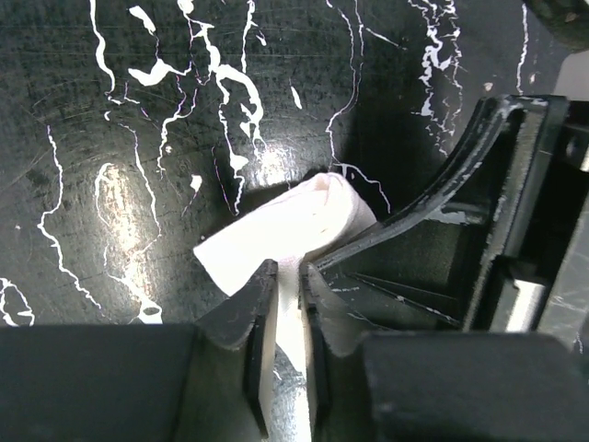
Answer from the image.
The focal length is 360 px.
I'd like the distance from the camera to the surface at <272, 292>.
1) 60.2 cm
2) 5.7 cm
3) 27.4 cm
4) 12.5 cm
4) 12.5 cm
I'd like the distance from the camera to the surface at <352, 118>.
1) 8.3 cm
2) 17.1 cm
2) 17.1 cm
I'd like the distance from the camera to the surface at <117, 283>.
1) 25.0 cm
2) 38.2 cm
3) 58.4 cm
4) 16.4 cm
4) 16.4 cm
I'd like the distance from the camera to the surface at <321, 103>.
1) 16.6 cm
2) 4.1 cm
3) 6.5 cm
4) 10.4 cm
1) 16.6 cm
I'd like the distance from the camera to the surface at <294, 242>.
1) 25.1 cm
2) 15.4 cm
2) 15.4 cm
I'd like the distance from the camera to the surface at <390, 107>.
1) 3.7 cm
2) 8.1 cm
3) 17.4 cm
3) 17.4 cm
